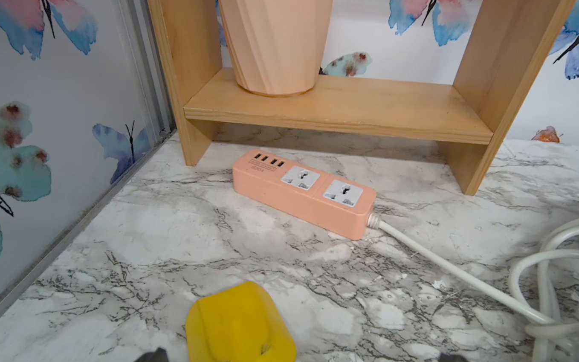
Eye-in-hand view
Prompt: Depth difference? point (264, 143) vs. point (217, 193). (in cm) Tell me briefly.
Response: 9.1 cm.

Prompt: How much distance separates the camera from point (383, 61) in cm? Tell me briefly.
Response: About 45.5 cm.

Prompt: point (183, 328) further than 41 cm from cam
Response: No

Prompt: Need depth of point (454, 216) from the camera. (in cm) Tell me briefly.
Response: Looks like 31.7 cm.

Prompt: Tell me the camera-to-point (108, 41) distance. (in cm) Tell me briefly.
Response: That's 40.0 cm.

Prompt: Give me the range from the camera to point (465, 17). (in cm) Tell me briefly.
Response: I'd say 41.0 cm.

